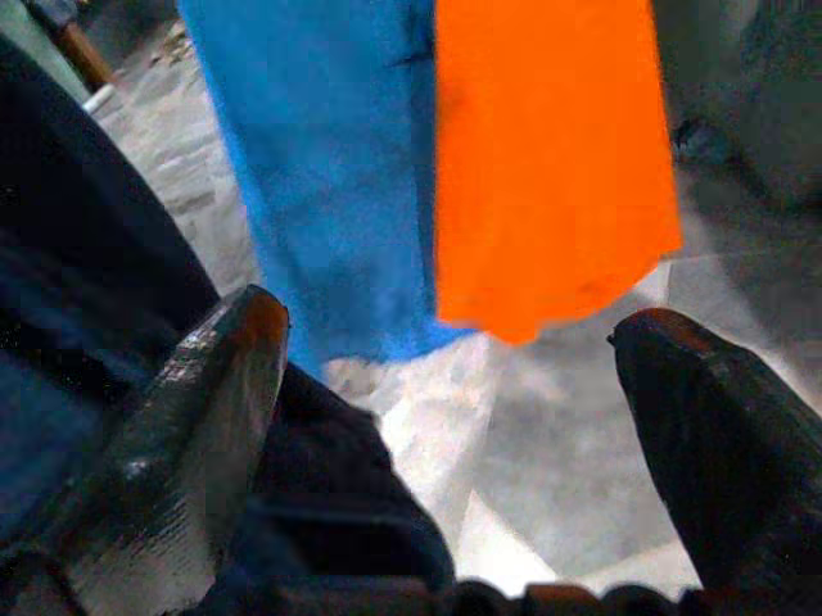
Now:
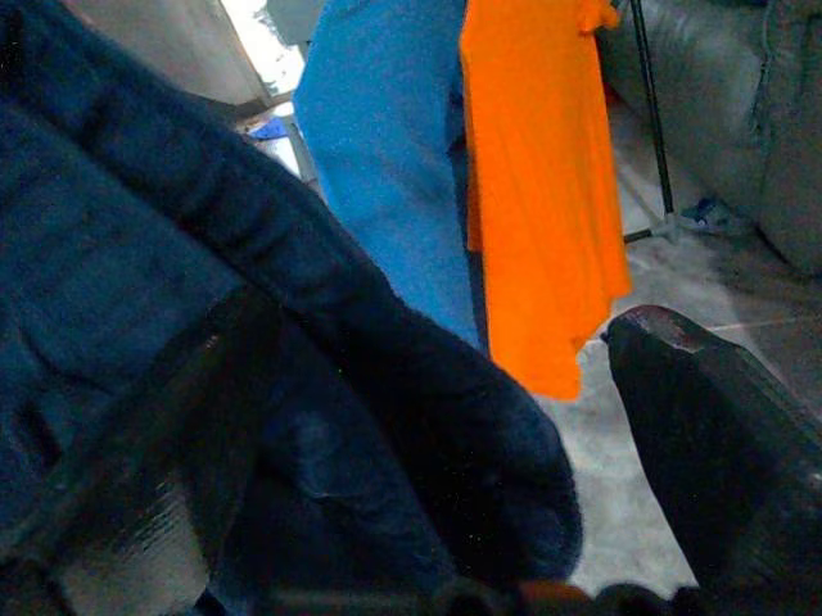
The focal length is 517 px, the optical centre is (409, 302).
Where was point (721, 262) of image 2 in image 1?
[699, 189]
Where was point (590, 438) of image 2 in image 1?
[559, 369]
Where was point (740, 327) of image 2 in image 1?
[713, 258]
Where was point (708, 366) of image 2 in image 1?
on the gripper
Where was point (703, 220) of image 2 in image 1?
[684, 143]
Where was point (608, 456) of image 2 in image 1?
[579, 388]
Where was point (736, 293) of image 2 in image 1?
[711, 222]
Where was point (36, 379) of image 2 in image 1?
out of view
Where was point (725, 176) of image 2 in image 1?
[712, 96]
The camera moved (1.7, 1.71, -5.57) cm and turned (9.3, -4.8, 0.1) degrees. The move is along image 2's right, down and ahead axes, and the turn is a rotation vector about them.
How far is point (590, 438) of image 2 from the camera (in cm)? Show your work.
Same point in image 1: (559, 369)
Lens distortion: small
Corrected for the turn = (559, 369) rotated by (-9.3, 4.8, -0.1) degrees = (614, 460)
Disparity in x = 614 - 590 = 24 px
Pixels from centre = 614 - 409 = 205 px
Depth = (focal length * move right - pixels from centre * move ahead) / disparity = (517 * 1.7 - 205 * (-5.57)) / 24 = (878.9 - (-1141.85)) / 24 = 2020.75 / 24 = 84.2 cm
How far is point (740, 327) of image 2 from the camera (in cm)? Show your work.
Same point in image 1: (713, 258)
Lens distortion: small
Corrected for the turn = (713, 258) rotated by (-9.3, 4.8, -0.1) degrees = (774, 341)
Disparity in x = 774 - 740 = 34 px
Pixels from centre = 774 - 409 = 365 px
Depth = (focal length * move right - pixels from centre * move ahead) / disparity = (517 * 1.7 - 365 * (-5.57)) / 34 = (878.9 - (-2033.05)) / 34 = 2911.95 / 34 = 85.6 cm
